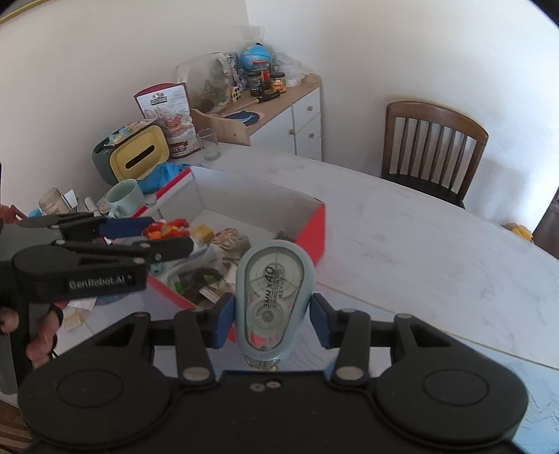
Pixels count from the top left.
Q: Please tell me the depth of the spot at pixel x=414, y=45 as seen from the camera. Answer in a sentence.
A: That's 70.2 centimeters.
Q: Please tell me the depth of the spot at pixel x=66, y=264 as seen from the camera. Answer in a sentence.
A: That's 11.0 centimeters.
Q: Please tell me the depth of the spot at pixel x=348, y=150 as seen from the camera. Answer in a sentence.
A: That's 124.0 centimeters.
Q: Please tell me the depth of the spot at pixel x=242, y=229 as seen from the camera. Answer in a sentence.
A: That's 49.0 centimeters.
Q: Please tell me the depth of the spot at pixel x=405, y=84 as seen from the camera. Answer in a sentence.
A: That's 85.1 centimeters.
